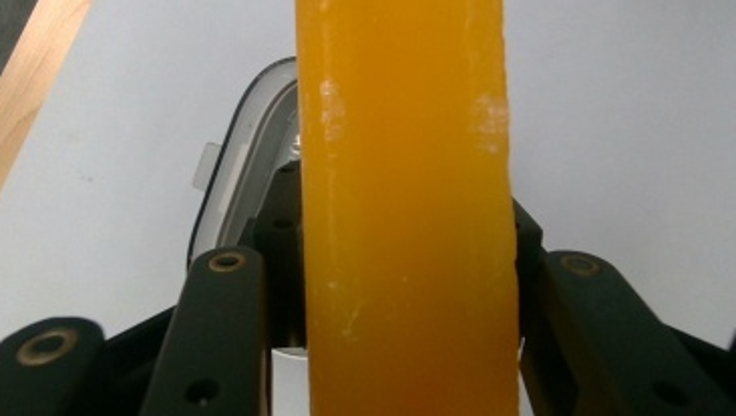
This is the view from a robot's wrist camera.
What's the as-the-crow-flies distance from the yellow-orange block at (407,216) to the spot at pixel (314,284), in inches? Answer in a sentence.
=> The real-world distance between the yellow-orange block at (407,216) and the spot at pixel (314,284) is approximately 0.8 in.
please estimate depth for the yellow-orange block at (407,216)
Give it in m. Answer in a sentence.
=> The distance between the lens and the yellow-orange block at (407,216) is 0.072 m.
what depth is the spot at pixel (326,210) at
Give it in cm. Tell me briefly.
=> The spot at pixel (326,210) sits 7.3 cm from the camera.
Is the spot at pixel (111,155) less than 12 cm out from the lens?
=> no
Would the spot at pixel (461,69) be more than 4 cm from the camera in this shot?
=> yes
